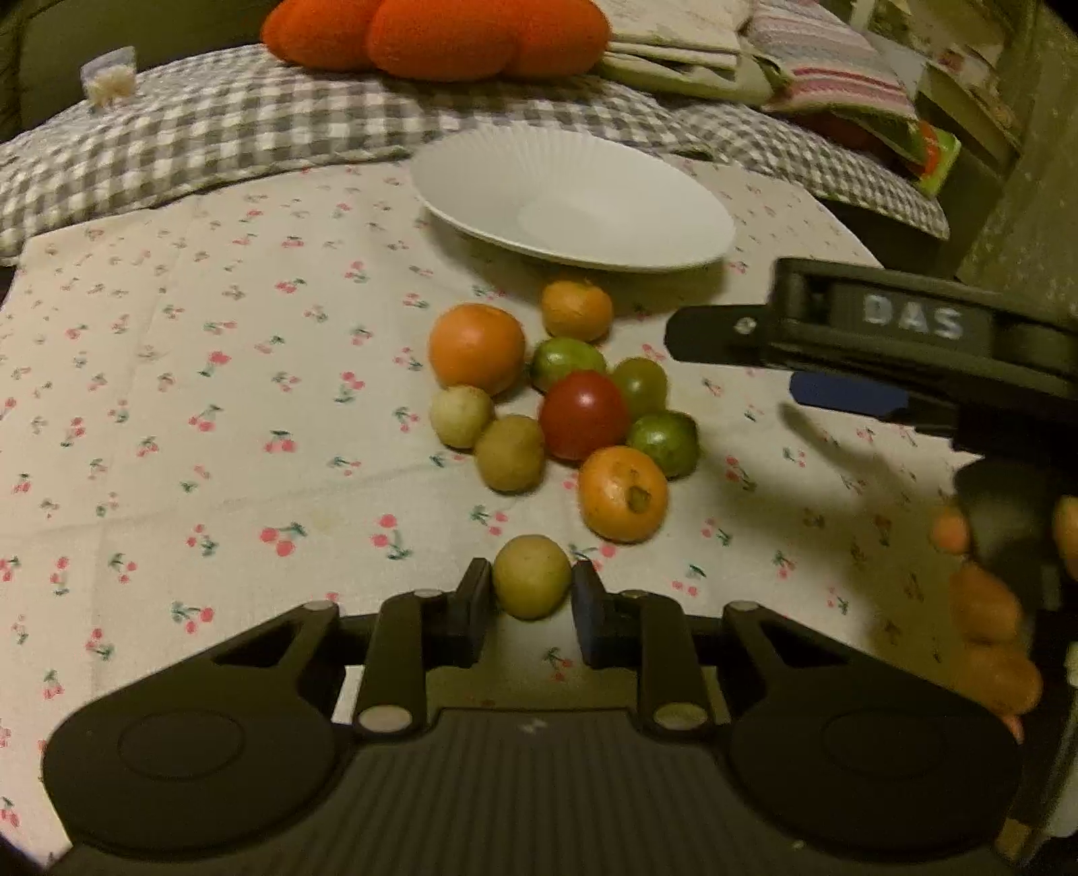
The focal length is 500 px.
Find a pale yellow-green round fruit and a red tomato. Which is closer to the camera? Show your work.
Pale yellow-green round fruit: pixel (533, 573), depth ≈ 14.8 cm
Red tomato: pixel (581, 412), depth ≈ 18.8 cm
Compare the depths: 14.8 < 18.8
Answer: pale yellow-green round fruit
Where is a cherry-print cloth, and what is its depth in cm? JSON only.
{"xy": [219, 445], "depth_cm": 18.4}
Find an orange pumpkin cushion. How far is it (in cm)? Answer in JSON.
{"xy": [436, 40], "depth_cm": 29.5}
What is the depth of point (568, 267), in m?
0.288
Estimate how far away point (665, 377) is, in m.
0.219
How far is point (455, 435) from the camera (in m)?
0.188
